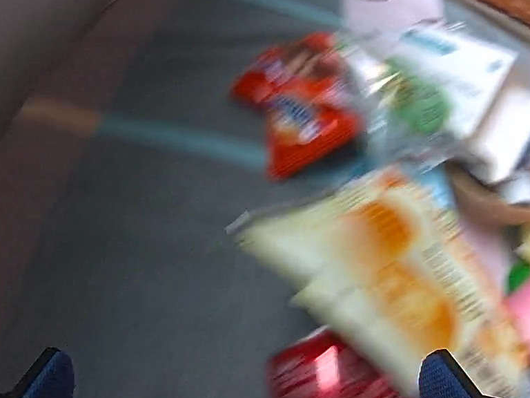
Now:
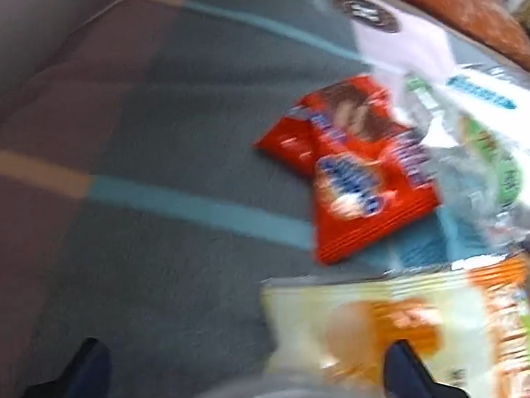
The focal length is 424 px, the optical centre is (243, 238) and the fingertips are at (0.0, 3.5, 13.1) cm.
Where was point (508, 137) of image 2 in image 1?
[441, 76]
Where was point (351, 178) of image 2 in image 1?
[292, 112]
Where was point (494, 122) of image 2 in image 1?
[430, 65]
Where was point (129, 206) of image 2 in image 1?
[123, 139]
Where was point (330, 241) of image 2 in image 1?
[279, 162]
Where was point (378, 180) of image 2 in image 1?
[314, 113]
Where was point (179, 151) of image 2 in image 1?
[169, 98]
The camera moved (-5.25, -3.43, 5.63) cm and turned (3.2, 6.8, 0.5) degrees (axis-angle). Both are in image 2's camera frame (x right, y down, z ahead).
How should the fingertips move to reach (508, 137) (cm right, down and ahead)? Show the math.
Same point in image 1: (441, 76)
Lens distortion: too large to triangulate
Depth by eye ≈ 20.7 cm
Right of the camera ≈ 15.4 cm
Down from the camera ≈ -5.9 cm
Offset = (right, down, depth) − fingertips = (15.4, -5.9, 20.7) − (0.0, 3.5, 13.1) = (15.4, -9.4, 7.6) cm
Between the fingers? no
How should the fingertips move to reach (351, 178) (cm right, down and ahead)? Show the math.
Same point in image 1: (292, 112)
Lens distortion: small
With the camera's turn undone = (292, 112) rotated by (-3.2, -6.8, -0.5) degrees = (240, 138)
Parallax in x = 240 − 351 = -111 px
Pixels from centre = 240 − 243 = -3 px
Depth = (focal length × move right − pixels from centre × move ahead) / parallax = (424 × (-5.25) − (-3) × 5.63) / (-111) = (-2226 − (-16.89)) / (-111) = -2209.11 / (-111) = 19.9 cm
Right of the camera ≈ 5.2 cm
Down from the camera ≈ -2.9 cm
Offset = (right, down, depth) − fingertips = (5.2, -2.9, 19.9) − (0.0, 3.5, 13.1) = (5.2, -6.4, 6.8) cm
Between the fingers? no
